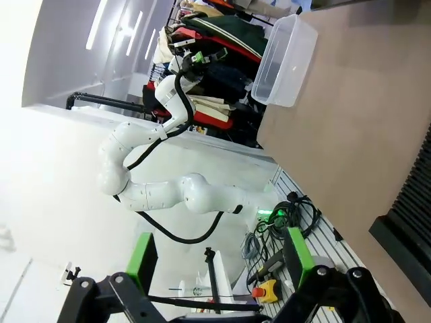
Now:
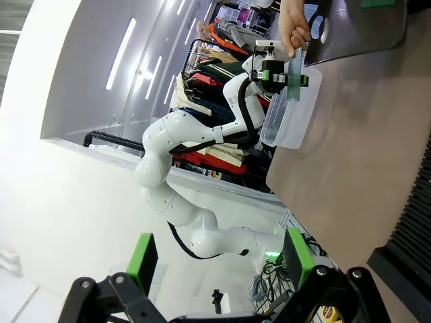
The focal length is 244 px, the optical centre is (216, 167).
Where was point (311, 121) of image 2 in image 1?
[305, 79]
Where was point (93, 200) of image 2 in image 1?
[80, 163]
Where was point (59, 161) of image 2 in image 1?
[42, 128]
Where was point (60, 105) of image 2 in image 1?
[40, 70]
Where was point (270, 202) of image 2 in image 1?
[259, 157]
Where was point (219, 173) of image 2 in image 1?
[205, 129]
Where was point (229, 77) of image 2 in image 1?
[215, 31]
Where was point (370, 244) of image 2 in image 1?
[372, 211]
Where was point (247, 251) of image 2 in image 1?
[240, 207]
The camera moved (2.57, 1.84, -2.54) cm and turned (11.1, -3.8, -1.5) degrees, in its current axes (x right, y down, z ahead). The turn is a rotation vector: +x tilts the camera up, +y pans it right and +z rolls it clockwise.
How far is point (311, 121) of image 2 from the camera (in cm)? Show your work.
Same point in image 1: (305, 79)
Lens distortion: too large to triangulate
Estimated depth ≈ 77.5 cm
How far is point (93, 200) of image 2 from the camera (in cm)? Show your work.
Same point in image 1: (80, 163)
Lens distortion: too large to triangulate
Estimated depth ≈ 197.2 cm
